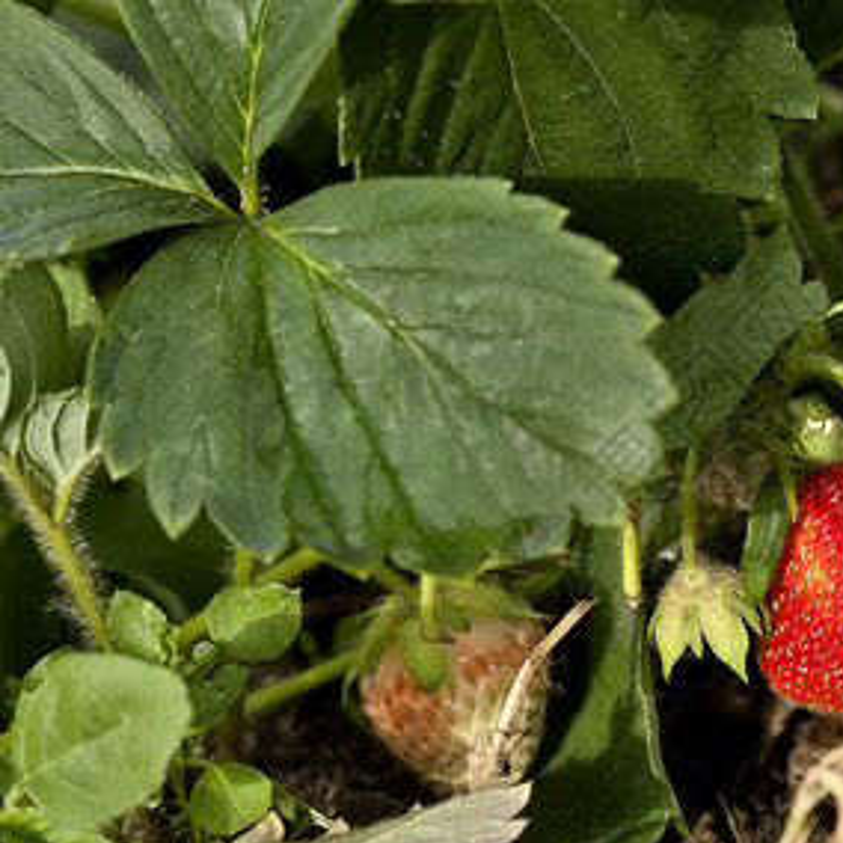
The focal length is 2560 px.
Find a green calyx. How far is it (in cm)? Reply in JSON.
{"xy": [704, 615], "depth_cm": 32.0}
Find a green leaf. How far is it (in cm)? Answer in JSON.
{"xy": [381, 375], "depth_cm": 29.8}
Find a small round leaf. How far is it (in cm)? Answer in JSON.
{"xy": [253, 621], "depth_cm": 31.7}
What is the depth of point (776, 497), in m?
0.331
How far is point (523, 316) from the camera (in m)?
0.293
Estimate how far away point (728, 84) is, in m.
0.331
